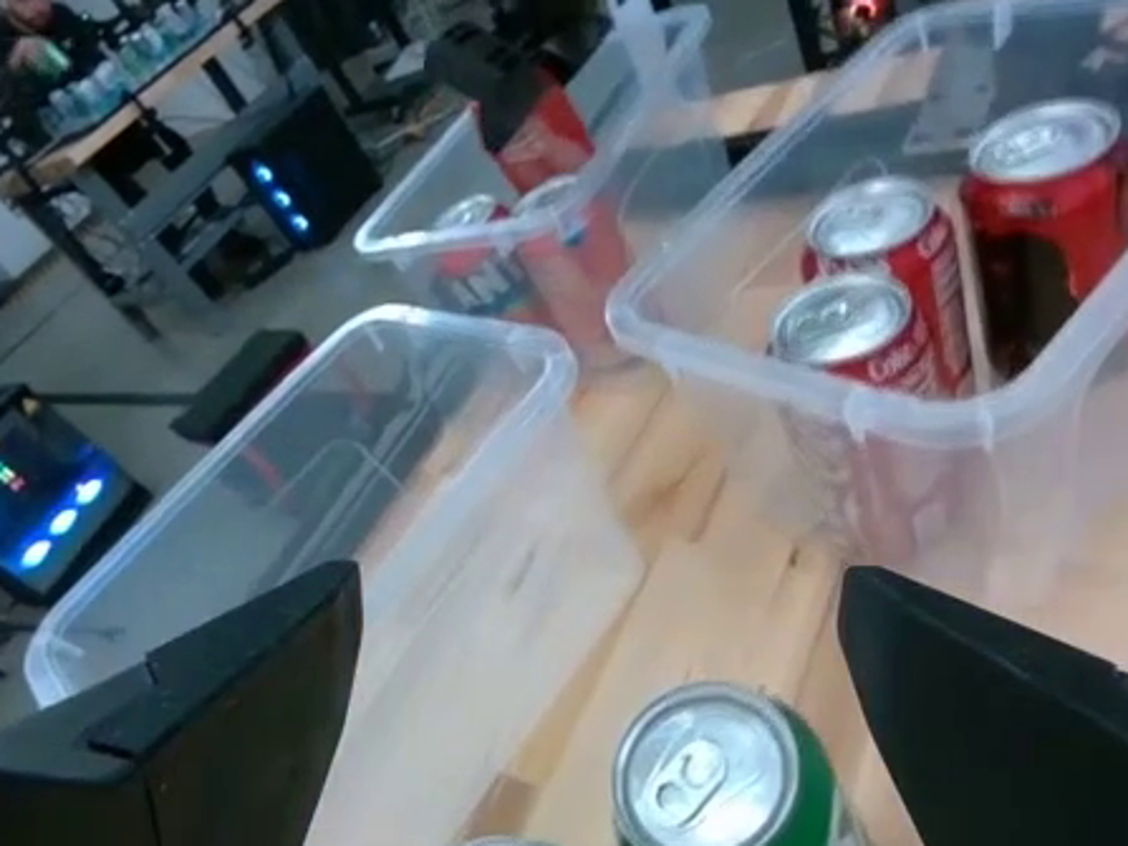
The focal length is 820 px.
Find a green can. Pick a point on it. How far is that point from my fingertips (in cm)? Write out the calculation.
Where the fingertips would meet: at (608, 605), depth ≈ 11.0 cm
Green can: at (735, 824), depth ≈ 21.4 cm
Ahead = object depth − fingertip depth = 21.4 − 11.0 = 10.4 cm
Right of the fingertips ≈ 4.3 cm
Down from the fingertips ≈ 7.6 cm
Straight-line distance = √(ahead² + right² + down²) = √(10.4² + 4.3² + 7.6²) = 13.6 cm
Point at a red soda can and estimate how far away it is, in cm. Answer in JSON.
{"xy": [579, 261], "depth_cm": 50.0}
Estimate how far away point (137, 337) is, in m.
3.915
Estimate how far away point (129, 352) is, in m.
3.826
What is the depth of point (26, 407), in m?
2.511
